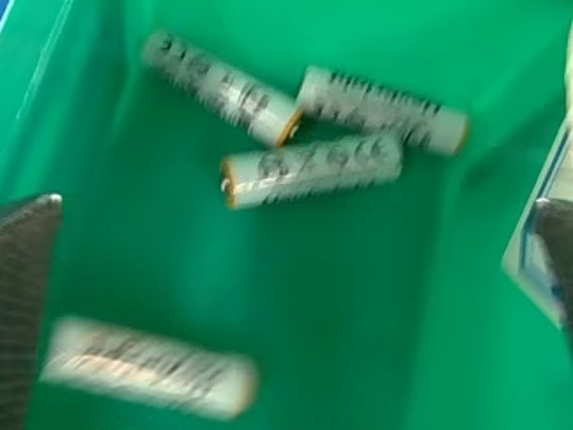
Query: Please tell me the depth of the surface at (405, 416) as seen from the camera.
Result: 7.5 inches
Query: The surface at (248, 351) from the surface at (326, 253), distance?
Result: 1.4 inches
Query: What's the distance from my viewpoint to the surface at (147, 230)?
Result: 7.5 inches
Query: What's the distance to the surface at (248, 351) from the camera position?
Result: 7.4 inches
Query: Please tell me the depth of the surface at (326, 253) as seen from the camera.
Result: 7.9 inches
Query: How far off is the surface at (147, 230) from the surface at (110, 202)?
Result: 0.5 inches
